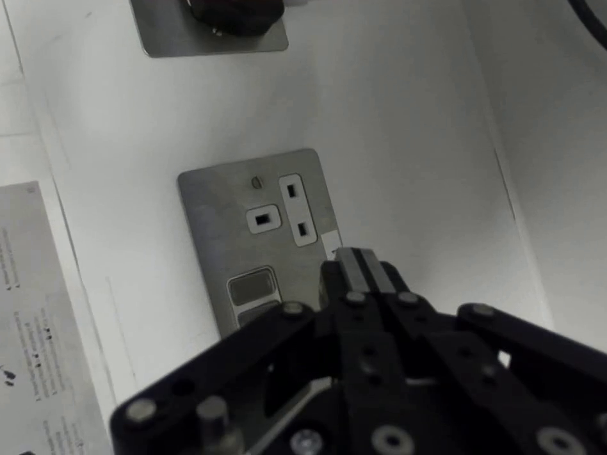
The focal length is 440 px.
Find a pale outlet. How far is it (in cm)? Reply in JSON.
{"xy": [297, 210], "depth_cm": 24.4}
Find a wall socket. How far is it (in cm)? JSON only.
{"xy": [264, 244], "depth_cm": 23.2}
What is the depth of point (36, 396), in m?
0.176
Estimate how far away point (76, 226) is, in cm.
19.3
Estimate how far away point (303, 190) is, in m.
0.247
